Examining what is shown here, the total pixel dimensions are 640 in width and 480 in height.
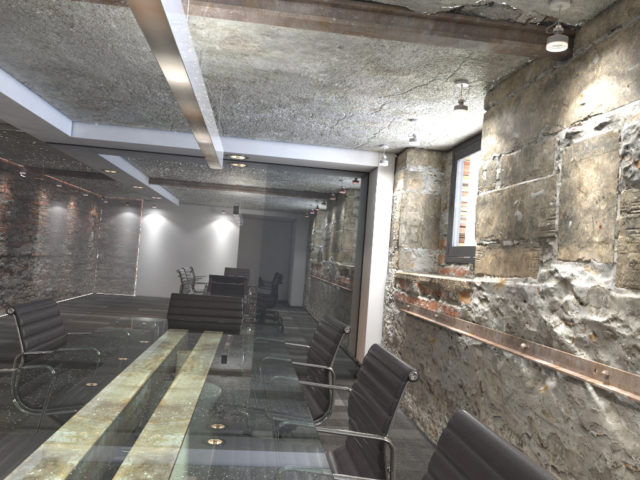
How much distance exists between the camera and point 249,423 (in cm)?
139

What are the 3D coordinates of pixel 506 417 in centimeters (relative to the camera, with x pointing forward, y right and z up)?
(260, 88, -83)

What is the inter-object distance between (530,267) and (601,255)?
0.51 meters

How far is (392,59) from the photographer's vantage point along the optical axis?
2.76 m

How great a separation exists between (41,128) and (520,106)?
3.69 metres

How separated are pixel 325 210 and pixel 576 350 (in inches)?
138

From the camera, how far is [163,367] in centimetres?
195

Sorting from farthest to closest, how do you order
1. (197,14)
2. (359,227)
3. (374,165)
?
1. (359,227)
2. (374,165)
3. (197,14)

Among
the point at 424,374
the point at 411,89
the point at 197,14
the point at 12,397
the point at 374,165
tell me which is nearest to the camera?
the point at 12,397

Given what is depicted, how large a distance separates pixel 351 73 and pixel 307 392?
171cm

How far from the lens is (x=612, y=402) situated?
1878 millimetres

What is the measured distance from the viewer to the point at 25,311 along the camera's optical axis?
7.95ft

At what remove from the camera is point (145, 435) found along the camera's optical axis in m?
1.24

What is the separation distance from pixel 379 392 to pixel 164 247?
3.88 meters

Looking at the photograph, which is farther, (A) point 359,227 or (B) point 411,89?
(A) point 359,227

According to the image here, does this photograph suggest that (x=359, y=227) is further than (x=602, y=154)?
Yes

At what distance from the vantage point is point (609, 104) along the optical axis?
6.58 feet

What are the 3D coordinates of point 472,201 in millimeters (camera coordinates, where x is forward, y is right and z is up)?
(4225, 1160, 293)

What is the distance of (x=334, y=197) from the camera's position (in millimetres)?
5400

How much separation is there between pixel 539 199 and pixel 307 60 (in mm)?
1341

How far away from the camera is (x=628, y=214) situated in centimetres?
185

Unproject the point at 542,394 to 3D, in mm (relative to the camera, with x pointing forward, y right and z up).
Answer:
(2303, 923, -640)

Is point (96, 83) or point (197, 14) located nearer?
point (197, 14)
